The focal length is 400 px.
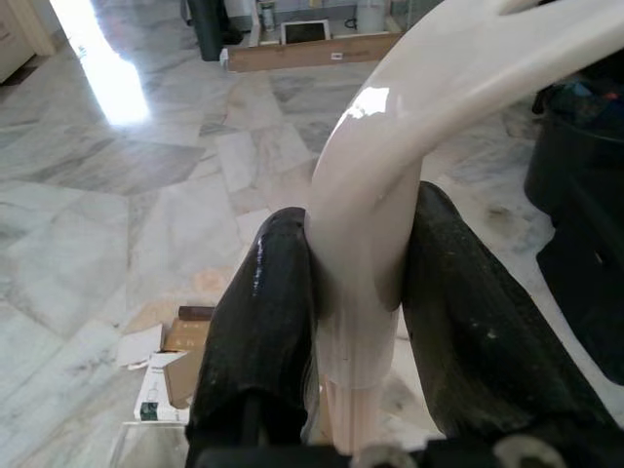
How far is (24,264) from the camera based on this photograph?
103.9cm

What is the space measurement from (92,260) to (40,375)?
12.19 inches

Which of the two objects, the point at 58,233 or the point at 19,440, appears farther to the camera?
the point at 58,233

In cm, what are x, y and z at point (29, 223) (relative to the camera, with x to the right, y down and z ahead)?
(-83.5, -1.2, 115.6)

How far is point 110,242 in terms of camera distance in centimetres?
107.9

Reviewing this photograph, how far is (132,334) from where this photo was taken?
0.864 m

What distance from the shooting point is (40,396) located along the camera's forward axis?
31.14 inches

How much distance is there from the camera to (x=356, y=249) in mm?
69

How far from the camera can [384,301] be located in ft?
0.278

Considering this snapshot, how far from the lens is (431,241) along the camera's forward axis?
0.231 ft

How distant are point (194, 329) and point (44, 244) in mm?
573

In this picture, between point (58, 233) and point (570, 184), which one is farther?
point (58, 233)

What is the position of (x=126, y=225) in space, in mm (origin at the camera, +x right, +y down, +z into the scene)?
(-533, -6, 1123)

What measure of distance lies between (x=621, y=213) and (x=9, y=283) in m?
1.406

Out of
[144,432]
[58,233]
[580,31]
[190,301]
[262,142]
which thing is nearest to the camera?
[580,31]

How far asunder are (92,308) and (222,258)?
324mm

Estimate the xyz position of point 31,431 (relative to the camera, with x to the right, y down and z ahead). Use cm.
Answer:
(-53.3, 38.6, 74.6)

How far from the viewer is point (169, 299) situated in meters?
0.934

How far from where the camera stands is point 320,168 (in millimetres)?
69

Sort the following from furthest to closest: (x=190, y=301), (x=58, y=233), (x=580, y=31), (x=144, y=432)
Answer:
(x=58, y=233) > (x=190, y=301) > (x=144, y=432) > (x=580, y=31)

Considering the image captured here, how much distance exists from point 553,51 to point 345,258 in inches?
2.34

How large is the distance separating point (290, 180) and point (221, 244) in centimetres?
31.2

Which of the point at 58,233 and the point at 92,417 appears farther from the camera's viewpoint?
the point at 58,233
